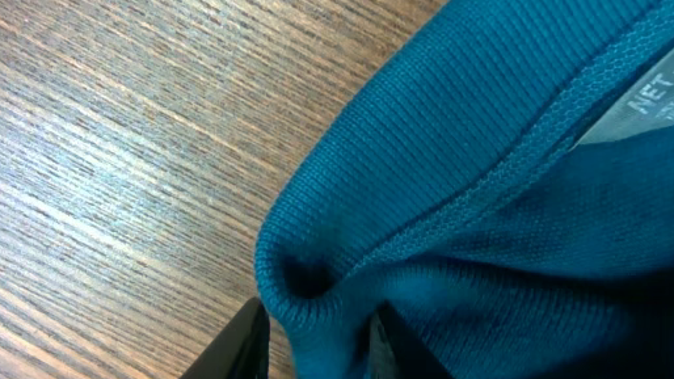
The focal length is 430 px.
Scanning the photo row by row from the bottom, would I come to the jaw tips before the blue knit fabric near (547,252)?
yes

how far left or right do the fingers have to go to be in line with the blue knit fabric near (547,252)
right: 4.8 centimetres

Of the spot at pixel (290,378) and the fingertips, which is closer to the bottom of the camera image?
the spot at pixel (290,378)

